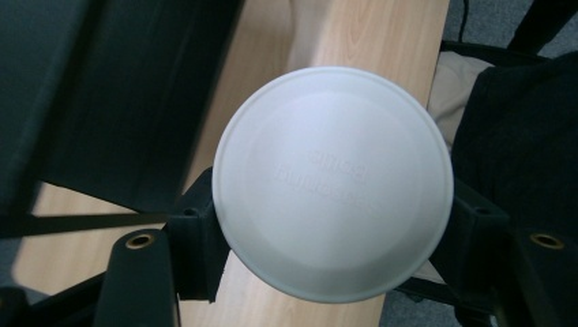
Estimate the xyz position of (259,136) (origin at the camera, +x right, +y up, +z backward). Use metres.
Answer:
(-0.008, 0.008, -0.083)

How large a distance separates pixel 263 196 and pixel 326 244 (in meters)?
0.021

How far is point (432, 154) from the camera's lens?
0.080 metres

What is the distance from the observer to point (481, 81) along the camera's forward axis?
52.0cm

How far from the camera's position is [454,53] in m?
0.579

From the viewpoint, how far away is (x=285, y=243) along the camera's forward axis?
7.9 centimetres

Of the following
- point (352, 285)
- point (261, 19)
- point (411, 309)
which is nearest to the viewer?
point (352, 285)

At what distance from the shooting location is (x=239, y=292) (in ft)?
1.579

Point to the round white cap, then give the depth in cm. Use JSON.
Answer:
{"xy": [333, 183], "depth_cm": 8.2}

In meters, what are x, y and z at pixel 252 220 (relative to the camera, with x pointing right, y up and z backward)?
(-0.010, -0.015, -0.080)

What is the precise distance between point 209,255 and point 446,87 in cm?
59.9

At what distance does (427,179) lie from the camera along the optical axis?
0.078 m

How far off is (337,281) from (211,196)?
0.133ft

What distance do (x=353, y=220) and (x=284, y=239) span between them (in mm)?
19

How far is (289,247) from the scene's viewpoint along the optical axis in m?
0.079

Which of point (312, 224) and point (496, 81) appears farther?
point (496, 81)

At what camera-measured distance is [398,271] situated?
7.6 cm
